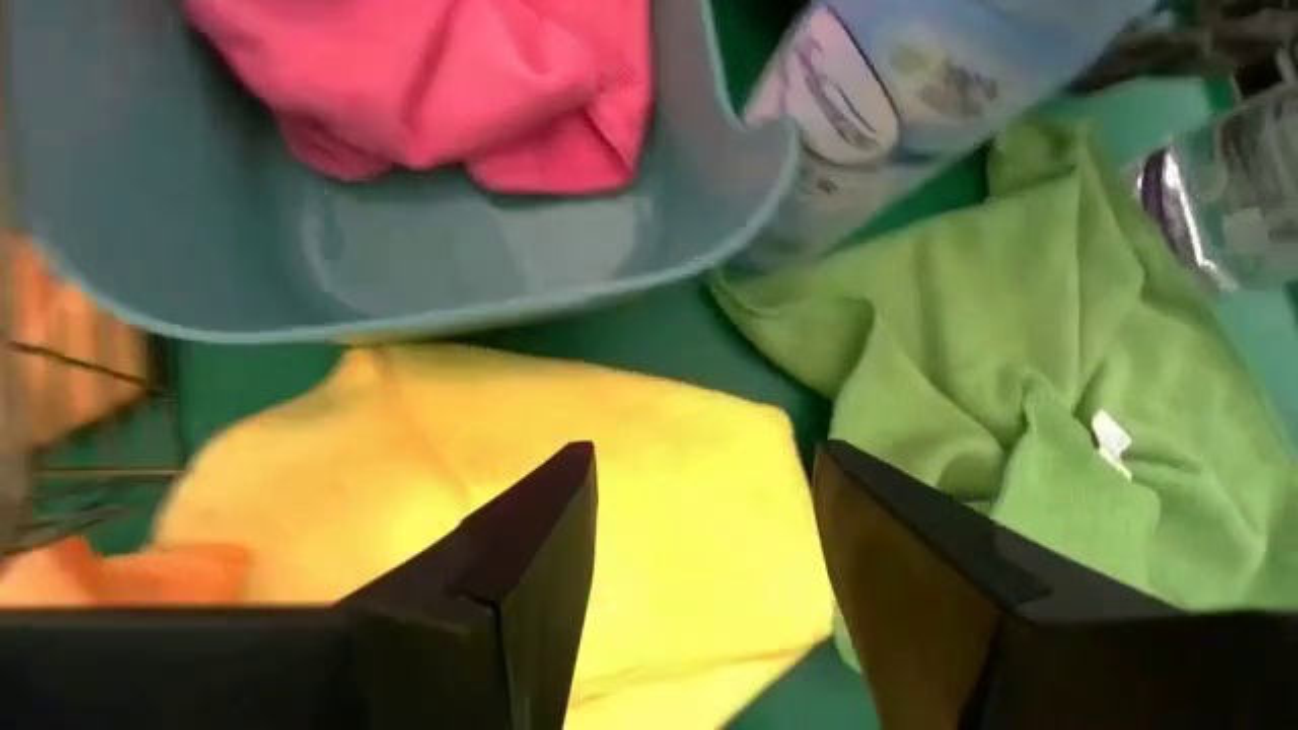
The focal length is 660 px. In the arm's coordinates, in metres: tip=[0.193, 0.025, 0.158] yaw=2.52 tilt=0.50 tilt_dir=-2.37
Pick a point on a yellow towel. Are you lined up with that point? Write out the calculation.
Yellow towel: at (680, 497)
Where the gripper would land: (640, 469)
Error right in the image ≈ 0.015 m
Error up in the image ≈ -0.010 m
Image right, in the arm's axes = (cos(yaw), sin(yaw)) = (cos(2.52), sin(2.52)) = (-0.813, 0.582)
Image up, in the arm's axes = (-sin(yaw), cos(yaw)) = (-0.582, -0.813)
Move = error right × image right + error up × image up = 0.015 × (-0.813, 0.582) + (-0.010) × (-0.582, -0.813) = (-0.006, 0.017) m
New position = tip + move = (0.193, 0.025) + (-0.006, 0.017) = (0.187, 0.042) m
Distance to move = √((-0.006)² + 0.017²) = 0.018 m
Lined up (within 0.02 m)? 0.018 < 0.02, so yes
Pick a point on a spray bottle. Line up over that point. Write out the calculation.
Spray bottle: at (913, 92)
Where the gripper would land: (640, 469)
Error right in the image ≈ 0.052 m
Error up in the image ≈ 0.087 m
Image right, in the arm's axes = (cos(yaw), sin(yaw)) = (cos(2.52), sin(2.52)) = (-0.813, 0.582)
Image up, in the arm's axes = (-sin(yaw), cos(yaw)) = (-0.582, -0.813)
Move = error right × image right + error up × image up = 0.052 × (-0.813, 0.582) + 0.087 × (-0.582, -0.813) = (-0.093, -0.040) m
New position = tip + move = (0.193, 0.025) + (-0.093, -0.040) = (0.100, -0.015) m
Distance to move = √((-0.093)² + (-0.040)²) = 0.101 m
Already lined up (within 0.02 m)? 0.101 ≥ 0.02, so no
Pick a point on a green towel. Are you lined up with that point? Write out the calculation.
Green towel: at (1015, 386)
Where the gripper would land: (640, 469)
Error right in the image ≈ 0.171 m
Error up in the image ≈ 0.036 m
Image right, in the arm's axes = (cos(yaw), sin(yaw)) = (cos(2.52), sin(2.52)) = (-0.813, 0.582)
Image up, in the arm's axes = (-sin(yaw), cos(yaw)) = (-0.582, -0.813)
Move = error right × image right + error up × image up = 0.171 × (-0.813, 0.582) + 0.036 × (-0.582, -0.813) = (-0.160, 0.070) m
New position = tip + move = (0.193, 0.025) + (-0.160, 0.070) = (0.033, 0.095) m
Distance to move = √((-0.160)² + 0.070²) = 0.175 m
Lined up (within 0.02 m)? 0.175 ≥ 0.02, so no
